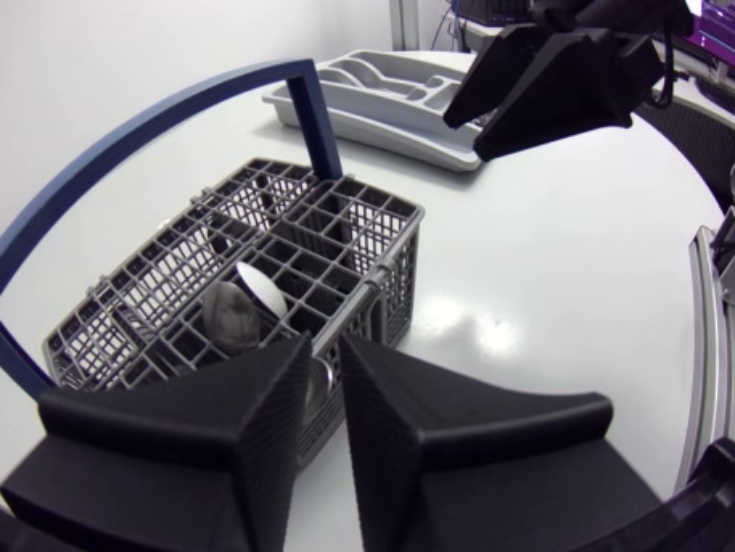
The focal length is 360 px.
Q1. Who's closer to the camera, pixel 563,353 or the metal spoon @ 230,313?
A1. The metal spoon @ 230,313.

Q2. Please report the distance between the lens and pixel 449,60.
A2. Around 75.0 cm.

Q3. Give the depth of pixel 441,32 relative to the camera.
A3. Around 126.9 cm.

